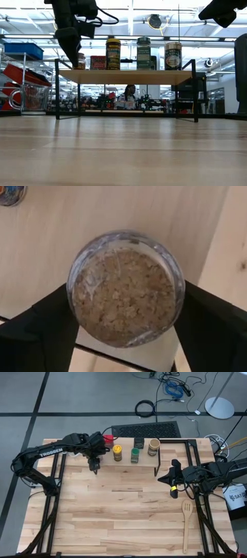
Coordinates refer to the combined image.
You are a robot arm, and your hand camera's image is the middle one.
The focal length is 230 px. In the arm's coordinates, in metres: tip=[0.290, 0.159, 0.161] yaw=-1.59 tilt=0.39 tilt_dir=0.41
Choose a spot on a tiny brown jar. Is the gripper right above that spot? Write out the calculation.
Tiny brown jar: at (126, 287)
Going straight down, the gripper lands at: (128, 287)
Offset right in the image ~ 0.003 m
Offset up in the image ~ 0.007 m
Image right, in the arm's axes = (cos(yaw), sin(yaw)) = (cos(-1.59), sin(-1.59)) = (-0.019, -1.000)
Image up, in the arm's axes = (-sin(yaw), cos(yaw)) = (1.000, -0.019)
Move = offset right * image right + offset up * image up = 0.003 * (-0.019, -1.000) + 0.007 * (1.000, -0.019) = (0.007, -0.003) m
New position = tip + move = (0.290, 0.159) + (0.007, -0.003) = (0.297, 0.156) m
Length of the move = sqrt(0.007**2 + (-0.003)**2) = 0.008 m
Lined up (within 0.02 m)? 0.008 < 0.02, so yes
